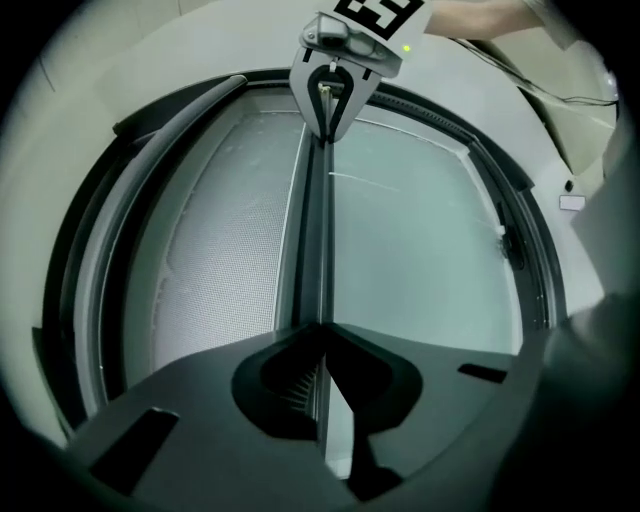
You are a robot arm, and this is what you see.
(1) Which lies at a shorter distance from the camera: the spot at (411, 136) or the spot at (350, 145)?
1) the spot at (350, 145) 2) the spot at (411, 136)
Solution: 1
(2) Does the gap between the lens and the spot at (384, 134) exceed 14 centimeters?
1) No 2) Yes
Solution: 2
(3) Checking: how far is the spot at (242, 138) from the spot at (411, 136)?
1) 23 centimeters 2) 46 centimeters 3) 173 centimeters 4) 89 centimeters
Solution: 2
(4) Looking at this photo, what's the depth of the spot at (445, 199)?
1) 26 centimeters 2) 54 centimeters 3) 12 centimeters 4) 112 centimeters
Solution: 1
(5) The spot at (428, 176) — depth?
1) 19 centimeters 2) 27 centimeters
Solution: 2
